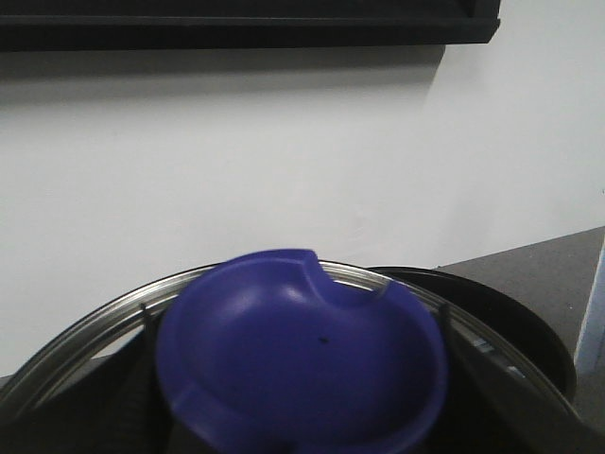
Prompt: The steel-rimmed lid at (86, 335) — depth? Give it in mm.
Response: 154 millimetres

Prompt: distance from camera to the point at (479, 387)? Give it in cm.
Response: 8 centimetres

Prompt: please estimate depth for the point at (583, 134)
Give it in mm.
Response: 655 millimetres

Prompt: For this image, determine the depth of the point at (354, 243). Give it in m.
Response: 0.57 metres

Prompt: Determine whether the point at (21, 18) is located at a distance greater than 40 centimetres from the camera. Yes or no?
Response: no

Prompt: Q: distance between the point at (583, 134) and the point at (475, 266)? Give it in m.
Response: 0.24 metres

